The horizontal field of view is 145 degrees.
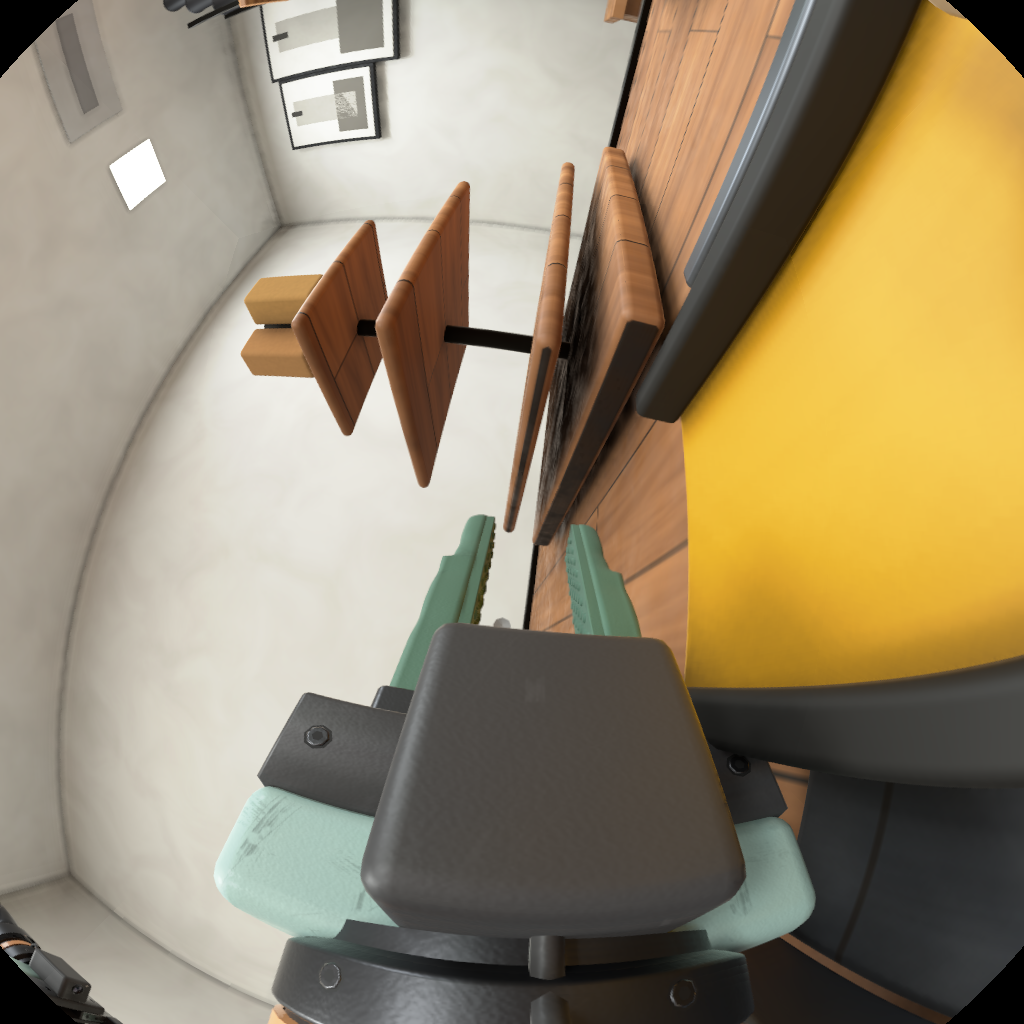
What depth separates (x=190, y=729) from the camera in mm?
1072

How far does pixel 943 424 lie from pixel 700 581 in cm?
7.6

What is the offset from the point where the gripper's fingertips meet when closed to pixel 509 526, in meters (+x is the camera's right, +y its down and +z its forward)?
(-0.012, 0.012, 0.479)

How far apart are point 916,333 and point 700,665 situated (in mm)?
87

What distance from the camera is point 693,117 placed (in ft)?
0.648

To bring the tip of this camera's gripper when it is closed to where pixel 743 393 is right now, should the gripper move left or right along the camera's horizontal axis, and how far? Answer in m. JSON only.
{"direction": "right", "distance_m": 0.051}

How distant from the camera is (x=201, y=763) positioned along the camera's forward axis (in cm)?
102.8

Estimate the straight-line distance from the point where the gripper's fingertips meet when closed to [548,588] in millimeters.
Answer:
582

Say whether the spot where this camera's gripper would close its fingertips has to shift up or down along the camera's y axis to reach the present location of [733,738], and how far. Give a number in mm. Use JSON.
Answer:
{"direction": "down", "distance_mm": 23}

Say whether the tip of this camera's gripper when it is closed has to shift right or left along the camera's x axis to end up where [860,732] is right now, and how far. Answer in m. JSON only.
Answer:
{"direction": "right", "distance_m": 0.028}

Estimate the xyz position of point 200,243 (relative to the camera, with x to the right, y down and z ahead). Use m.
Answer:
(-1.901, -1.639, 1.554)

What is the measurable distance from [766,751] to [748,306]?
0.096 m

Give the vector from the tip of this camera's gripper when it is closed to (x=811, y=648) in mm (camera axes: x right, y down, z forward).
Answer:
(43, 12, -115)

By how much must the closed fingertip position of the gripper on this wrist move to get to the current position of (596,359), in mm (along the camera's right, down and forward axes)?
(65, -142, 157)

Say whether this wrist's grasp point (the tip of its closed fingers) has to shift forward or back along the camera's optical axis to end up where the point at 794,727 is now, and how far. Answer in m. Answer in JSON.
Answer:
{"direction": "back", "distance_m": 0.132}

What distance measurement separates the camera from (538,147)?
67.93 inches

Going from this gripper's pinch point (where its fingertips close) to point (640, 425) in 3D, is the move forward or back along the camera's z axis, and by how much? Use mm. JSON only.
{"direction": "forward", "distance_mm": 159}

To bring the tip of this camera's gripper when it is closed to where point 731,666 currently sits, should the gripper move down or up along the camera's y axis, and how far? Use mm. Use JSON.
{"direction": "down", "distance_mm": 24}

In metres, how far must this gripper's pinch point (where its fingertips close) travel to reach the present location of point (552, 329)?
0.188

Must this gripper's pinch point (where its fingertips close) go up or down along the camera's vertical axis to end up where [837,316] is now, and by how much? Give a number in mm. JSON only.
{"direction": "up", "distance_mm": 47}
